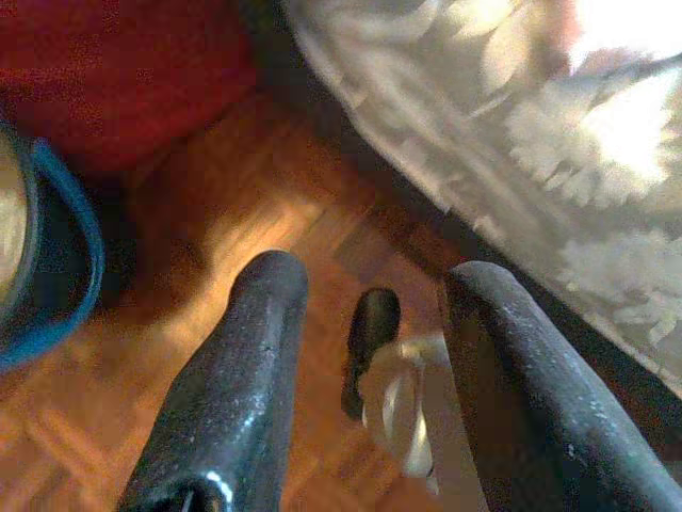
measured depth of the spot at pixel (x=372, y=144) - 47.2 centimetres.
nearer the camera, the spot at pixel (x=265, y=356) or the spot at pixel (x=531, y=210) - The spot at pixel (x=265, y=356).
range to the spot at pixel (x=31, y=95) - 41.8 centimetres.
